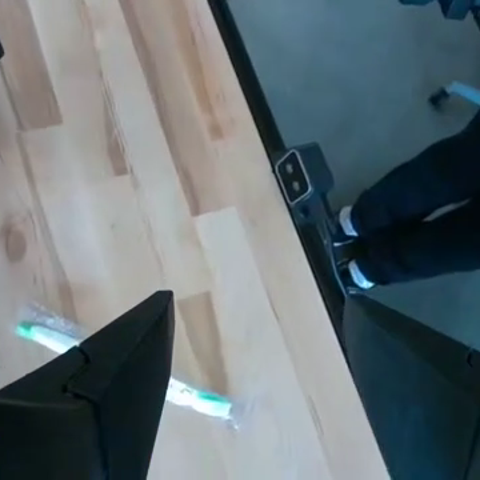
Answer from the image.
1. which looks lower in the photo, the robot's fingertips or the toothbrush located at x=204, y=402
the toothbrush located at x=204, y=402
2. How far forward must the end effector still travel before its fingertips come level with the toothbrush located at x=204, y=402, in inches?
roughly 7.5 inches
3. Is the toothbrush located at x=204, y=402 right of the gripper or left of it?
left
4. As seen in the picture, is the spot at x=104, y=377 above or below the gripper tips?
below
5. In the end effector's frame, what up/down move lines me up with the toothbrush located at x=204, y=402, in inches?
down 7.3 inches
